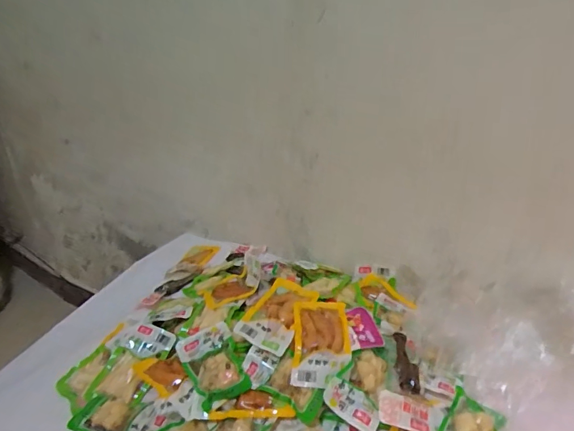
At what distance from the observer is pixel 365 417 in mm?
566

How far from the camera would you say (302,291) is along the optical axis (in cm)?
69.8

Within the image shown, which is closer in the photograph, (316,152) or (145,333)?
(145,333)

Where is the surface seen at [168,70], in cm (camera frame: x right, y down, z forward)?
(-25.9, -31.6, 94.0)

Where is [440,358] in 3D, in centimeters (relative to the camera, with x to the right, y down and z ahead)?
(22.3, 20.7, 62.5)

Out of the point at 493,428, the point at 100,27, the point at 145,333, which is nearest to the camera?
the point at 493,428

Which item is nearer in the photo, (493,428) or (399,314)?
(493,428)

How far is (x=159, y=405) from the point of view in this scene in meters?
0.60

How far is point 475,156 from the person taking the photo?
25.16 inches

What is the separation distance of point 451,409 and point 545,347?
0.15 meters

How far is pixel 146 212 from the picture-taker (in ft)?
4.00

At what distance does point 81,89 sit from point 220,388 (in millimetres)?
886

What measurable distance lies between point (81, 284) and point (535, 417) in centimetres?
154.7

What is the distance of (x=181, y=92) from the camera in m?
0.96

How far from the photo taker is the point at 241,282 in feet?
2.61

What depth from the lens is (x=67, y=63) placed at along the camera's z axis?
1.10m

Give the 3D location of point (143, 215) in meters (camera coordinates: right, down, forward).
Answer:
(-0.413, -0.001, 1.237)

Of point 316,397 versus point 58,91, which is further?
point 58,91

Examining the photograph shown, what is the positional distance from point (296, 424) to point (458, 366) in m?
0.25

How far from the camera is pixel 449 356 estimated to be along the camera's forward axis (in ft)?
2.06

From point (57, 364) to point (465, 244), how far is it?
0.72 metres

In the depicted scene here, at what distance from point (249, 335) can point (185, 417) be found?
13.5 cm

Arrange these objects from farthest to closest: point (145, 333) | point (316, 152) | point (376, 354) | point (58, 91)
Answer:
point (58, 91)
point (316, 152)
point (145, 333)
point (376, 354)
